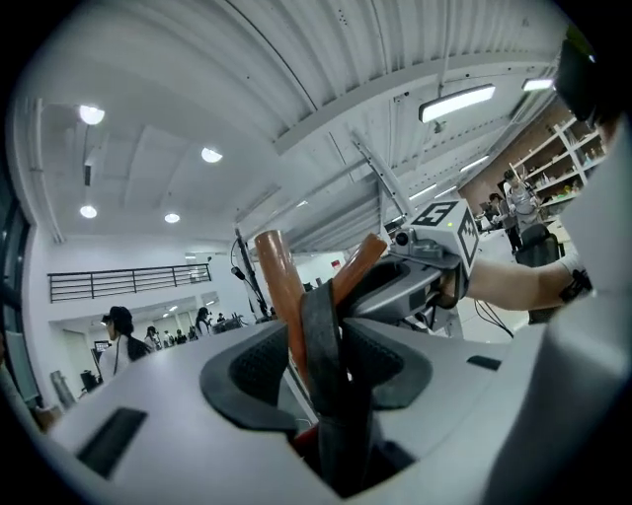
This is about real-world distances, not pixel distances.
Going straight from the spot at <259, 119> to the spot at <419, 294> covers 55.3 in.
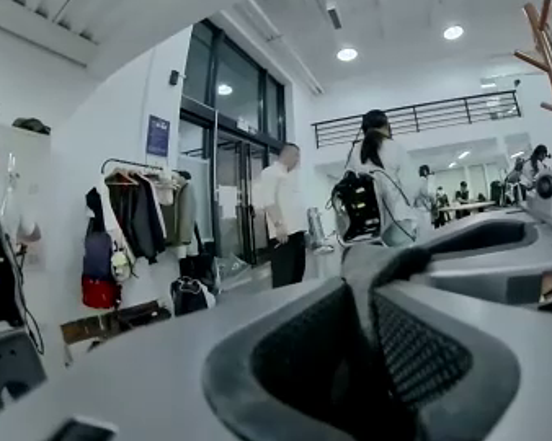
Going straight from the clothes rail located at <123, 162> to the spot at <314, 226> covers 188.2 in.
